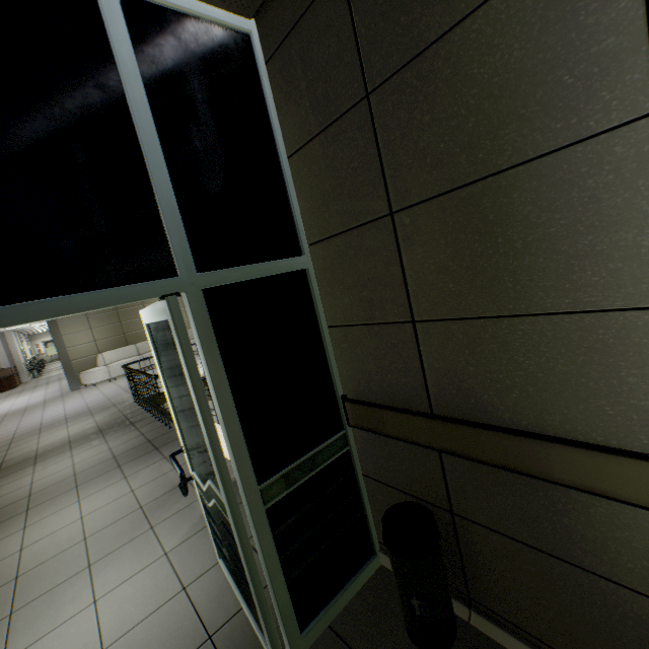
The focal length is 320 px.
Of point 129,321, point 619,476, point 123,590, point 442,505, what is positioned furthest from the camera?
point 129,321

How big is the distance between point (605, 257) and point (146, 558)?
3.60m

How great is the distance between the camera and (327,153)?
1592 mm

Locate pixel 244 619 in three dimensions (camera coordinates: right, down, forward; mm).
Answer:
(-489, 1810, 1994)

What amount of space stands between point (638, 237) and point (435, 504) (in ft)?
4.72

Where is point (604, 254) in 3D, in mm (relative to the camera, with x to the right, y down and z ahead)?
(804, -202, 931)

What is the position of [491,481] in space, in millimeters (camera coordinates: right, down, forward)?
(719, 675, 1398)

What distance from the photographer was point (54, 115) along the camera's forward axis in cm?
119

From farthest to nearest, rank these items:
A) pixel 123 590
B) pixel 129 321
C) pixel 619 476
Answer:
pixel 129 321
pixel 123 590
pixel 619 476

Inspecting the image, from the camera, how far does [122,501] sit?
3.67 m

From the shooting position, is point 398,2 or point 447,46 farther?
point 398,2

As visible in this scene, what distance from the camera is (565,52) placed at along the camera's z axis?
2.89 ft

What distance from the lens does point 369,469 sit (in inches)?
79.0

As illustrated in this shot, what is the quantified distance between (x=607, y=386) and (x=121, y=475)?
5.23 meters

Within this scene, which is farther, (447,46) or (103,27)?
(103,27)

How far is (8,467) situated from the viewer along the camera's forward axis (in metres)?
5.63

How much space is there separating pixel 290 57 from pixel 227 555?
2901 millimetres

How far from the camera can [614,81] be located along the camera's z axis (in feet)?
2.72

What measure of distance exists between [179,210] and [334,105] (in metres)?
0.85

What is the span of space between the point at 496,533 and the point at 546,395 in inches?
29.4

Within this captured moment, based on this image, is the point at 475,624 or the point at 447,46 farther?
the point at 475,624

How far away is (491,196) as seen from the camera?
111 cm

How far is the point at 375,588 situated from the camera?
78.3 inches
